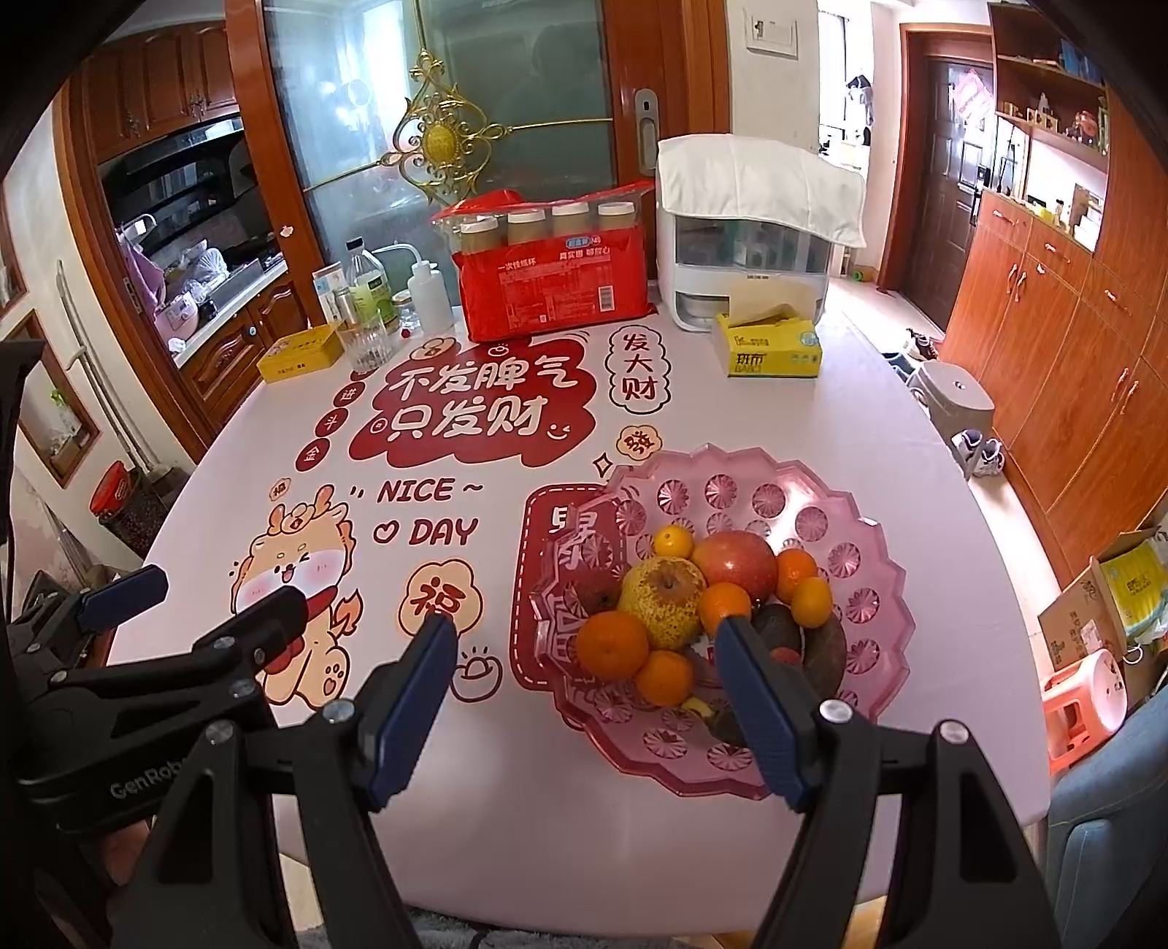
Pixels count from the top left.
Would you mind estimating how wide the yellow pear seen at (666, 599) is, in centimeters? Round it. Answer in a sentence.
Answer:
The breadth of the yellow pear seen at (666, 599) is about 6 centimeters.
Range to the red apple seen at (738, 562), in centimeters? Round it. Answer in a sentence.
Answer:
The range from the camera to the red apple seen at (738, 562) is 31 centimeters.
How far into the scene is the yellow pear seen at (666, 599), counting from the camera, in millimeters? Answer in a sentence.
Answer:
The yellow pear seen at (666, 599) lies at roughly 292 millimeters from the camera.
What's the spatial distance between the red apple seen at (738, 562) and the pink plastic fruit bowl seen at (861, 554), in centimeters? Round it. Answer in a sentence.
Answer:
The distance separating the red apple seen at (738, 562) and the pink plastic fruit bowl seen at (861, 554) is roughly 11 centimeters.
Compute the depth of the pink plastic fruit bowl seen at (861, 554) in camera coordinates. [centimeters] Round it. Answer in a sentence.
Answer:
The camera is separated from the pink plastic fruit bowl seen at (861, 554) by 31 centimeters.
